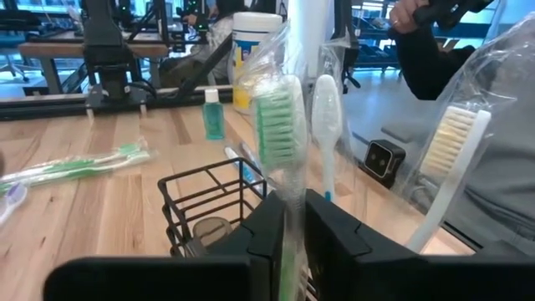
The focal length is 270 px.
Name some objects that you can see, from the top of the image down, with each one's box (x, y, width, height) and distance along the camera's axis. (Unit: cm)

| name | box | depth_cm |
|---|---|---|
| white plastic canister | [229, 12, 54, 102] | 54.8 |
| white toothbrush | [312, 74, 31, 128] | 12.1 |
| green mouthwash bottle | [203, 89, 22, 51] | 48.9 |
| white toothbrush | [406, 106, 86, 147] | 11.1 |
| white toothbrush | [239, 141, 22, 29] | 47.4 |
| white toothbrush | [224, 146, 39, 49] | 39.2 |

